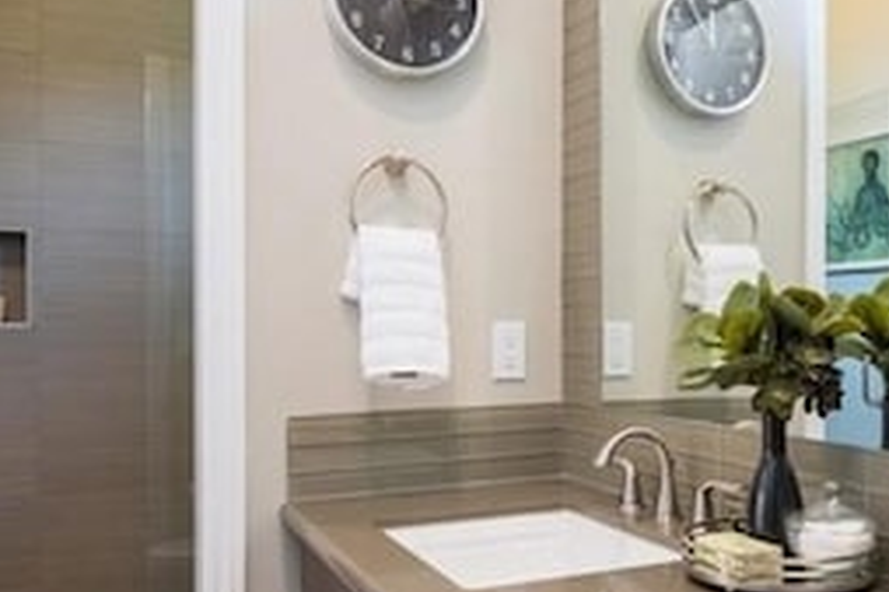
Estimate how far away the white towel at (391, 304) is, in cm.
166.3
